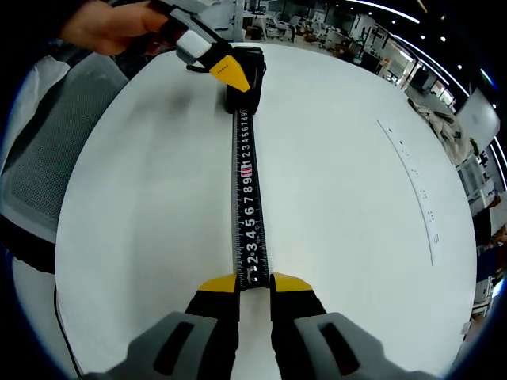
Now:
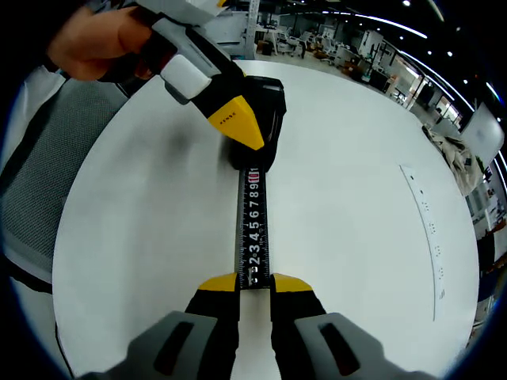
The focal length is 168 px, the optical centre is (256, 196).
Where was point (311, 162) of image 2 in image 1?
[291, 112]
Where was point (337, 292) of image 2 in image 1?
[322, 208]
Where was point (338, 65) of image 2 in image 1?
[329, 48]
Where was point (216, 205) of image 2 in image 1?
[212, 140]
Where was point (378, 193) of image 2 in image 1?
[354, 138]
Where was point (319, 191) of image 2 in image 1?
[298, 130]
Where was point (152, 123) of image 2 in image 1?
[154, 94]
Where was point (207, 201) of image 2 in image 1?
[205, 138]
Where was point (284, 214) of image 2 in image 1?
[268, 144]
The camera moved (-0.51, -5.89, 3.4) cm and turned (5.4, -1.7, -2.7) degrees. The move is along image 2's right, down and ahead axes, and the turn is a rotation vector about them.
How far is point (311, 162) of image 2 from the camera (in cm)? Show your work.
In image 1: (291, 112)
Lens distortion: too large to triangulate
Depth by eye ≈ 19.8 cm
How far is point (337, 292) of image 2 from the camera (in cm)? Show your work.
In image 1: (322, 208)
Lens distortion: too large to triangulate
Depth by eye ≈ 12.4 cm
